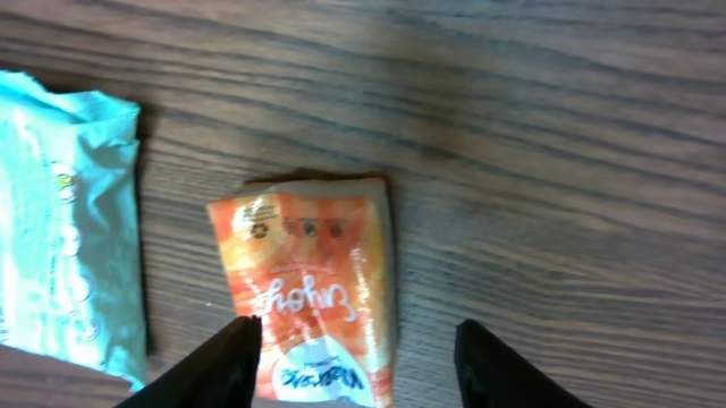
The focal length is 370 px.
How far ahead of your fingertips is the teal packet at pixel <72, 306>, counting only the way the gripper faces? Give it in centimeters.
3.0 cm
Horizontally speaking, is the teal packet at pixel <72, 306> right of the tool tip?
No
